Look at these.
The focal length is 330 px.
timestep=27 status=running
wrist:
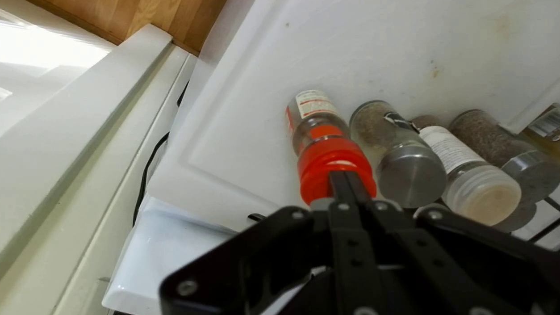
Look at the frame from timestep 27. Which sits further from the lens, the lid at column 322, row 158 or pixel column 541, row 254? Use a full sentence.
Comparing how far pixel column 541, row 254 and the lid at column 322, row 158 are from the camera, the farther is the lid at column 322, row 158.
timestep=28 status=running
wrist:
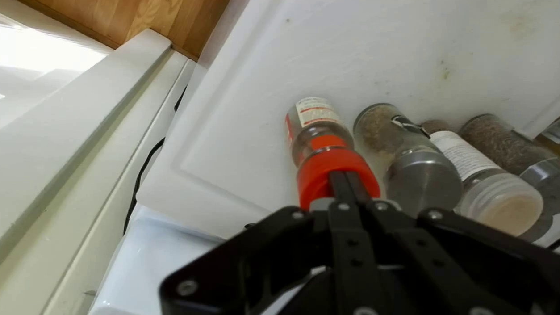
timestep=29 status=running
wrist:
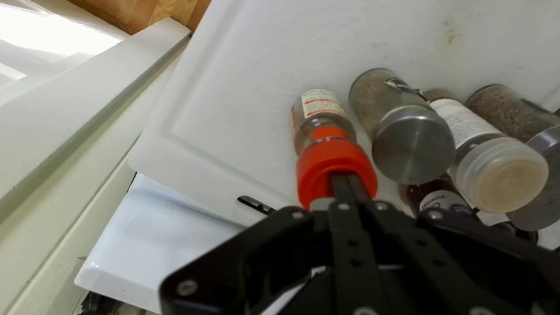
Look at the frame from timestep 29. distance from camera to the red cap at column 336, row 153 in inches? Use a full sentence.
The z-distance from the camera to the red cap at column 336, row 153 is 6.6 inches.
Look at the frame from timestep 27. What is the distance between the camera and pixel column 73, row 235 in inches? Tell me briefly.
Pixel column 73, row 235 is at a depth of 15.5 inches.
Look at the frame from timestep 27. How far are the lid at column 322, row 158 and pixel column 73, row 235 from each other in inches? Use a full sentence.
In the real scene, the lid at column 322, row 158 and pixel column 73, row 235 are separated by 14.2 inches, point to point.
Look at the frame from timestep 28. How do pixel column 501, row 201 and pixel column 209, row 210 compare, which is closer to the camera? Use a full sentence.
Comparing how far pixel column 501, row 201 and pixel column 209, row 210 are from the camera, the nearer is pixel column 501, row 201.
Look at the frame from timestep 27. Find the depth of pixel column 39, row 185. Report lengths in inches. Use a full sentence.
As far as I can tell, pixel column 39, row 185 is 15.5 inches from the camera.
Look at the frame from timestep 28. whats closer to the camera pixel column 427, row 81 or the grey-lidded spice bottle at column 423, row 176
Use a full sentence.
Comparing pixel column 427, row 81 and the grey-lidded spice bottle at column 423, row 176, the smaller distance from the camera belongs to the grey-lidded spice bottle at column 423, row 176.
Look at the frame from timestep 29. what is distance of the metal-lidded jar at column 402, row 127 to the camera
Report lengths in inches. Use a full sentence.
The metal-lidded jar at column 402, row 127 has a depth from the camera of 7.0 inches.
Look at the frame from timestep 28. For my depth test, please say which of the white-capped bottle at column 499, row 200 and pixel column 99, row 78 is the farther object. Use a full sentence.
Comparing pixel column 99, row 78 and the white-capped bottle at column 499, row 200, the more distant object is pixel column 99, row 78.
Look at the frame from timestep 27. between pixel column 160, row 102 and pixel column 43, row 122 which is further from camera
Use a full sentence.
Comparing pixel column 43, row 122 and pixel column 160, row 102, the more distant object is pixel column 160, row 102.
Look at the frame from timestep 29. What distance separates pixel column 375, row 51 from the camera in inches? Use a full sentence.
The distance from the camera to pixel column 375, row 51 is 9.7 inches.
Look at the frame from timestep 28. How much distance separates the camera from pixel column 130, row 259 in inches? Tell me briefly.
Pixel column 130, row 259 sits 12.5 inches from the camera.
